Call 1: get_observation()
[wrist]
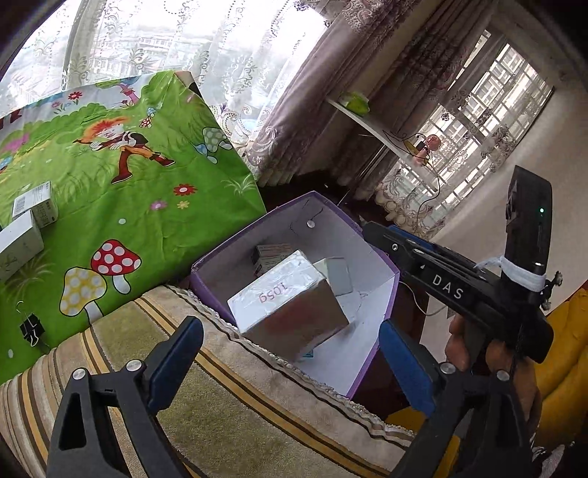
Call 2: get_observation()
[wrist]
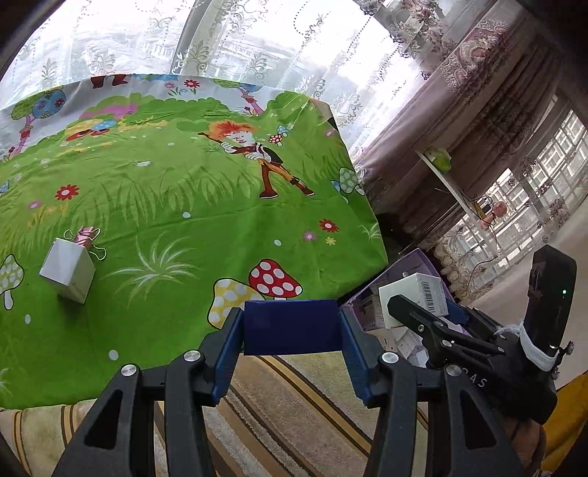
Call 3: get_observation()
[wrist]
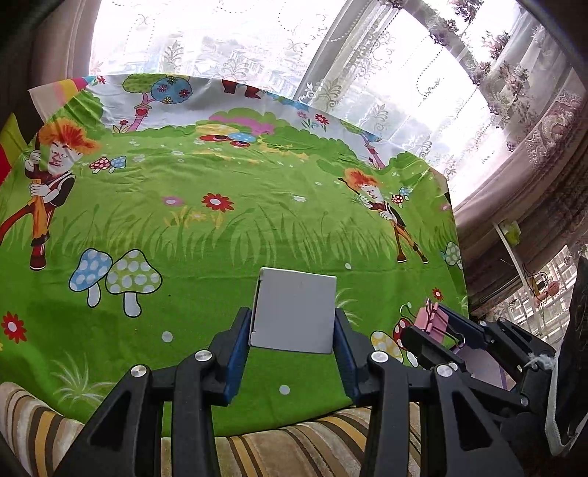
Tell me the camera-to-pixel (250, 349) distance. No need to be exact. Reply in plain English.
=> Roughly 19 cm from the viewpoint.
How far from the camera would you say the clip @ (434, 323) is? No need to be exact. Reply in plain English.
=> About 13 cm.
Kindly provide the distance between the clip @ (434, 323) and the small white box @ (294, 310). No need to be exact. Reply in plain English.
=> Looks like 11 cm.
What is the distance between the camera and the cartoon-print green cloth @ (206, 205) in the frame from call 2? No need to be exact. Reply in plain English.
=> It's roughly 27 cm from the lens.
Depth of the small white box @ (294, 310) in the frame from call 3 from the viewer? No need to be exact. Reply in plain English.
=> Maybe 11 cm.
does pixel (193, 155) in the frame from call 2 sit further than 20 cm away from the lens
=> Yes.
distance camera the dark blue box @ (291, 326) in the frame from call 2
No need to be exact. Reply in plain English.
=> It's about 10 cm away.
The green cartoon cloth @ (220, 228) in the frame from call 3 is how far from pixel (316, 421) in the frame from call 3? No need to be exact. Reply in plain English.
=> Around 22 cm.
